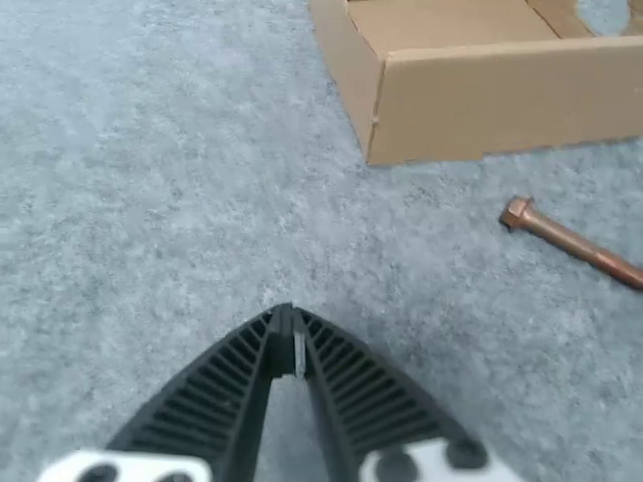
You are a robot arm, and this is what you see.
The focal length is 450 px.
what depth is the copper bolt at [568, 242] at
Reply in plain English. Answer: I'd say 22.6 centimeters.
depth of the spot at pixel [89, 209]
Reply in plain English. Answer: Somewhere near 23.0 centimeters.
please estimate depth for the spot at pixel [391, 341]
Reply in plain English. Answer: It's 19.8 centimeters away.
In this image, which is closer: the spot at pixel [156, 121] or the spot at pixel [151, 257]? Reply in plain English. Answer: The closer one is the spot at pixel [151, 257].
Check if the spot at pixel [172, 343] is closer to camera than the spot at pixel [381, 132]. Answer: yes
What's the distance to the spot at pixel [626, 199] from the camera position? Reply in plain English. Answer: It's 25.7 centimeters away.
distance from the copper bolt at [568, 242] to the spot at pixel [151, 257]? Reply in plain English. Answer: They're about 20.3 centimeters apart.
